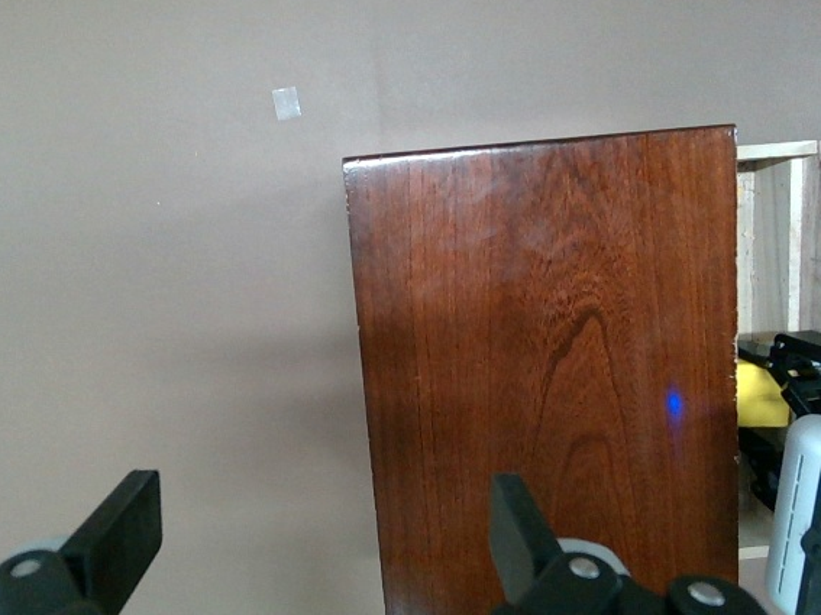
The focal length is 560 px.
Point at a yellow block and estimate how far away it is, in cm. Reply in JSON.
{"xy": [760, 405], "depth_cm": 41.6}
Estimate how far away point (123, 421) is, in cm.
60.9
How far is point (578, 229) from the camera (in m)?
0.368
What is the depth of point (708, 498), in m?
0.392
